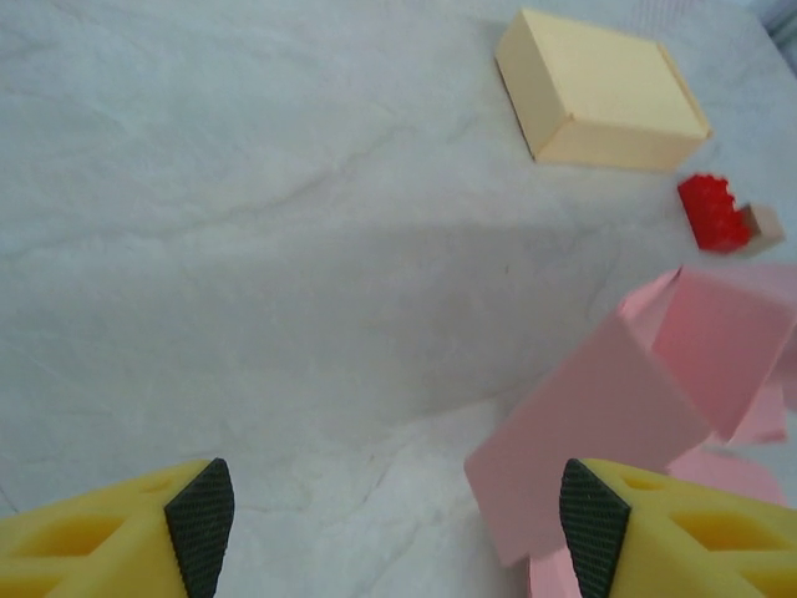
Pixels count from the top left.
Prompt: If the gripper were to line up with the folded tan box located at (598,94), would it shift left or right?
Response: I'm going with right.

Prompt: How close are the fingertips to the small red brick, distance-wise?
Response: That's about 399 mm.

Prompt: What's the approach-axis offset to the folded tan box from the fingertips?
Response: 307 mm or so.

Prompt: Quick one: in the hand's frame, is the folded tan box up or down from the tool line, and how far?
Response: Looks like 53 mm up.

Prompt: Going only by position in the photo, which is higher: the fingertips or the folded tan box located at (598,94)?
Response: The folded tan box located at (598,94) is higher in the photo.

